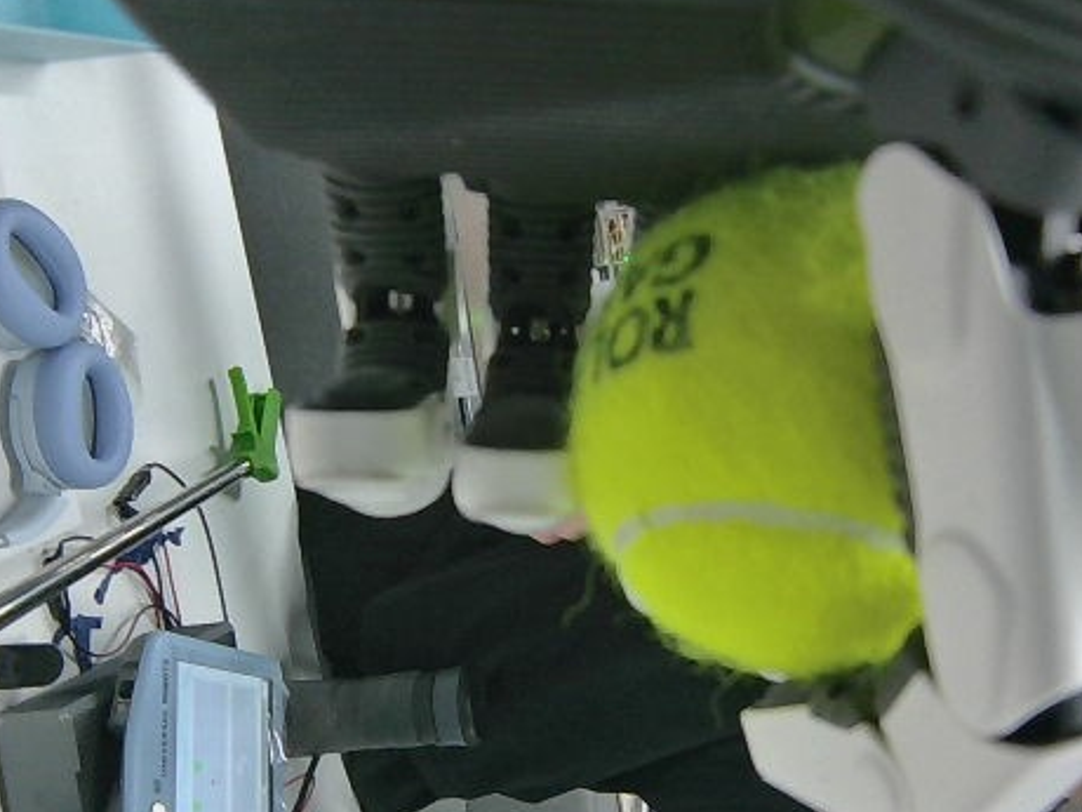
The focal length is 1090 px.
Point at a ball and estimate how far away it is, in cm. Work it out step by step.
Position in the image: (732, 441)
Edge pixels: (696, 201), (766, 674)
Size in the image = sqrt((766 - 696)^2 + (674 - 201)^2) = 478 px
Real size ≈ 5.0 cm
Depth = focal length * real size / size in the image = 1090 * 5.0 / 478 = 11.4 cm
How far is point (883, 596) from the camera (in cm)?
10.8
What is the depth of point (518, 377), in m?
0.159
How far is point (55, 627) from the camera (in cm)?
79.0
